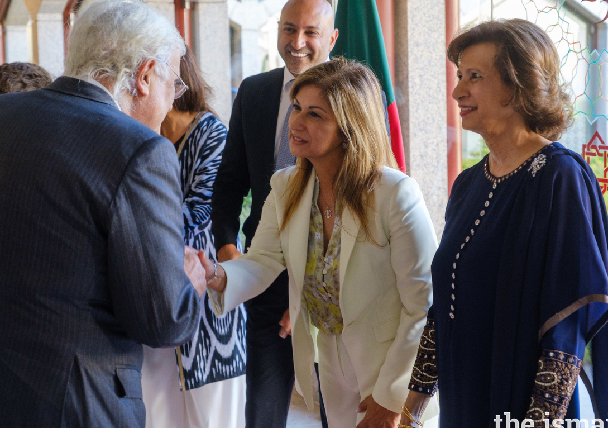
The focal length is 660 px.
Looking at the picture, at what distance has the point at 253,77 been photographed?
2.73 m

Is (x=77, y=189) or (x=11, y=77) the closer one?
(x=77, y=189)

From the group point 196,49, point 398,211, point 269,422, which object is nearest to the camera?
point 398,211

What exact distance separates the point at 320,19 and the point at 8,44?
10327 mm

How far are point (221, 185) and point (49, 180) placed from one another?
134 centimetres

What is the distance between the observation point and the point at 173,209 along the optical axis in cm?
147

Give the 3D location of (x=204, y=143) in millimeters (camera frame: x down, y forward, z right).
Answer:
(-295, 2766, -417)

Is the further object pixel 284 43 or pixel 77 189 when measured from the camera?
pixel 284 43

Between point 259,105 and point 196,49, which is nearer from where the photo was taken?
point 259,105

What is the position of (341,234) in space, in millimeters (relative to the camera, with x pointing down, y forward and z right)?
(61, 1992, 114)

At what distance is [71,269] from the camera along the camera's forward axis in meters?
1.39

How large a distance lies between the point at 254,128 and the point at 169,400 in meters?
1.15

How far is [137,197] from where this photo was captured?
4.61 feet

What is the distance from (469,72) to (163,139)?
788mm

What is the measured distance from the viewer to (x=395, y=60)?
3.61m

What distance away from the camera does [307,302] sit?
213 cm

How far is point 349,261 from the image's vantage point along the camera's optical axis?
197cm

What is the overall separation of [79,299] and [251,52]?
161 inches

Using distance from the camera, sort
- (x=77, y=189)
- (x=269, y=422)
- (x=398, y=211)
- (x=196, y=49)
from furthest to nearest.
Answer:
1. (x=196, y=49)
2. (x=269, y=422)
3. (x=398, y=211)
4. (x=77, y=189)

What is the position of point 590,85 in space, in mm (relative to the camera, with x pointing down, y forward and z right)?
(-487, 2516, 1091)

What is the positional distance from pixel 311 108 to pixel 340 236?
0.41 metres

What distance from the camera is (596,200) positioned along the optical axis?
1475mm

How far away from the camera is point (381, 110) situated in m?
2.11
